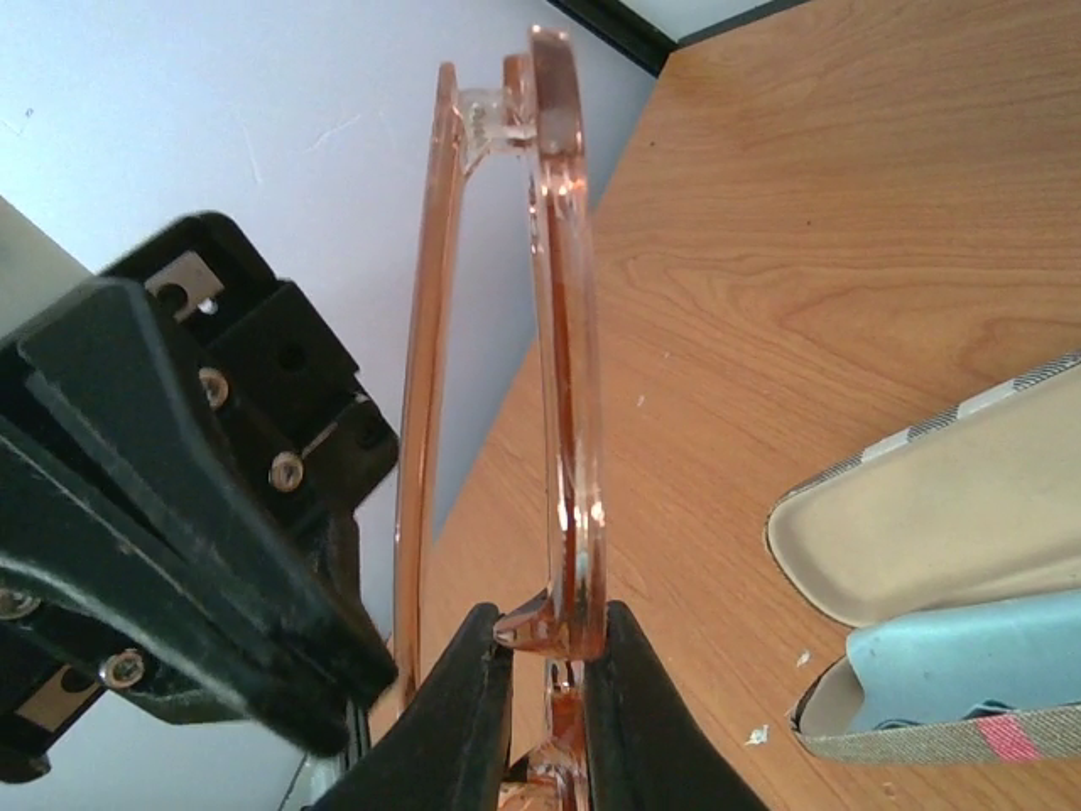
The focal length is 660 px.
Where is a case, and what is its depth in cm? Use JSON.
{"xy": [936, 541], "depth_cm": 22.3}
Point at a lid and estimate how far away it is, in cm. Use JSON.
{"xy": [958, 514], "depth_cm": 21.7}
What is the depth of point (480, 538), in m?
0.58
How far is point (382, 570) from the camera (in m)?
0.73
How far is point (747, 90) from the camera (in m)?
0.46
